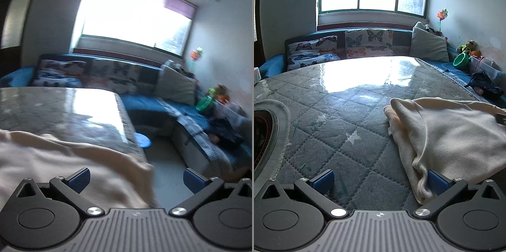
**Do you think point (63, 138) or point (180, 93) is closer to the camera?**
Point (63, 138)

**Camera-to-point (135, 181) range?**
Roughly 0.16 m

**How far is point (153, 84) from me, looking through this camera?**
Roughly 1.91 m

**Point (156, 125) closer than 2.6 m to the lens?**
Yep

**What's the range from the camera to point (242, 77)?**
Roughly 1.28 m

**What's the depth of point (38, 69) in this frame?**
Roughly 1.46 m

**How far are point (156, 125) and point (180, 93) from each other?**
Roughly 0.71 m

